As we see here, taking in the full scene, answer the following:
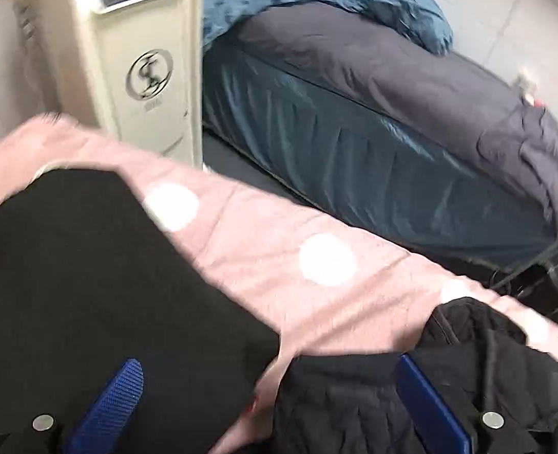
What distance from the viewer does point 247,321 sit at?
22.4 centimetres

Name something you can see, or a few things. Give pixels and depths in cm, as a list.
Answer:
- cream machine (136, 47): 62.0 cm
- bed (399, 123): 77.3 cm

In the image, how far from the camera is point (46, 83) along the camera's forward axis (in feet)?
2.13

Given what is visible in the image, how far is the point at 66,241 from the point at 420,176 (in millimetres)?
836

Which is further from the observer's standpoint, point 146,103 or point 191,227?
point 146,103

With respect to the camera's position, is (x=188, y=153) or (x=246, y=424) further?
(x=188, y=153)

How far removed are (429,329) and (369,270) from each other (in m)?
0.11

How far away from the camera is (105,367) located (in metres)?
0.18

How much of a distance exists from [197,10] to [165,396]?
874 millimetres

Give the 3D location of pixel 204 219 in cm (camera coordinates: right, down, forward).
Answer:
(-9.0, -1.0, 37.5)

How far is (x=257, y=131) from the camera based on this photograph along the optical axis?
114.7cm

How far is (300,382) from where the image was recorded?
221 mm

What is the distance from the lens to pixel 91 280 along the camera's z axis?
0.21 m

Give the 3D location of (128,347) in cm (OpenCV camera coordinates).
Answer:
(-10.6, 8.2, 19.2)

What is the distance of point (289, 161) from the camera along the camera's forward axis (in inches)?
44.64

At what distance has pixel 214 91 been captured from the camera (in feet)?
3.75

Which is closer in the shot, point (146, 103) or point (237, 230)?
point (237, 230)

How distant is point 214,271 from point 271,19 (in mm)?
890
